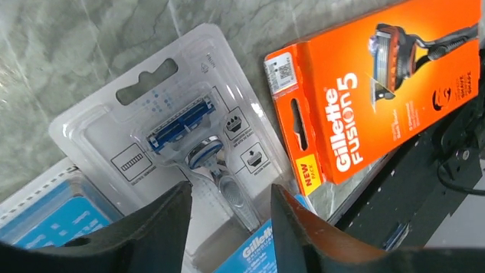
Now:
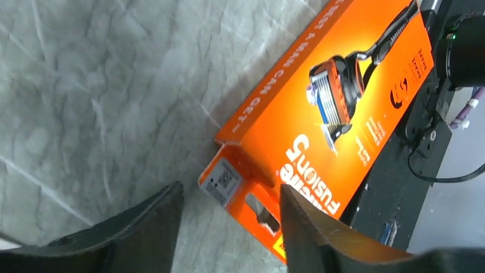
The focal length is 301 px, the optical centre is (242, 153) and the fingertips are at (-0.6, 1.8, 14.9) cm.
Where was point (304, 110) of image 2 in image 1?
[362, 54]
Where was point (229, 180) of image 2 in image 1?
[287, 75]
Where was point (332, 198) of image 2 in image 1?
[358, 150]
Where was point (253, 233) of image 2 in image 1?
[286, 135]
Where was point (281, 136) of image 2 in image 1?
[338, 62]
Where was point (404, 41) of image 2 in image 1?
[458, 57]
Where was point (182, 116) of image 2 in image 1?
[277, 12]
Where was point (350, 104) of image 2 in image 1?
[399, 77]
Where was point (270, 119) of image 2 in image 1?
[337, 41]
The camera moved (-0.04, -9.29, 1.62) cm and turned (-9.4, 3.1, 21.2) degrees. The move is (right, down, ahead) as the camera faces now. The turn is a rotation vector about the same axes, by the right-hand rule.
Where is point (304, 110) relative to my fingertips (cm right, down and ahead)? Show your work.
In image 1: (362, 54)
Lens distortion: small
Without the rotation = (362, 54) rotated by (9.4, -3.1, -21.2) degrees = (297, -39)
Shift in y = -39 - 110 = -149 px
Pixels from centre = -39 - 153 = -192 px
Depth = (focal length · move down - pixels from centre · move ahead) / shift = (301 · (-9.29) - (-192) · 1.62) / (-149) = (-2796.29 - (-311.04)) / (-149) = -2485.25 / (-149) = 16.7 cm
Right of the camera = (x - centre x) · depth / focal length = (304 - 242) · 16.7 / 301 = 3.4 cm
Down from the camera = (y - centre y) · depth / focal length = (110 - 153) · 16.7 / 301 = -2.4 cm
From the fingertips = (right, down, depth) - fingertips = (3.4, -2.4, 16.7) - (-0.6, 1.8, 14.9) = (4.0, -4.2, 1.8) cm
Is that point where the fingertips would close? no
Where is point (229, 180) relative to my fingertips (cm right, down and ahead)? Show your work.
In image 1: (287, 75)
Lens distortion: small
Without the rotation = (287, 75) rotated by (9.4, -3.1, -21.2) degrees = (231, 12)
Shift in y = 12 - 180 = -168 px
Pixels from centre = 12 - 153 = -141 px
Depth = (focal length · move down - pixels from centre · move ahead) / shift = (301 · (-9.29) - (-141) · 1.62) / (-168) = (-2796.29 - (-228.42)) / (-168) = -2567.87 / (-168) = 15.3 cm
Right of the camera = (x - centre x) · depth / focal length = (229 - 242) · 15.3 / 301 = -0.7 cm
Down from the camera = (y - centre y) · depth / focal length = (180 - 153) · 15.3 / 301 = 1.4 cm
From the fingertips = (right, down, depth) - fingertips = (-0.7, 1.4, 15.3) - (-0.6, 1.8, 14.9) = (-0.1, -0.4, 0.4) cm
Is that point where the fingertips would close? maybe
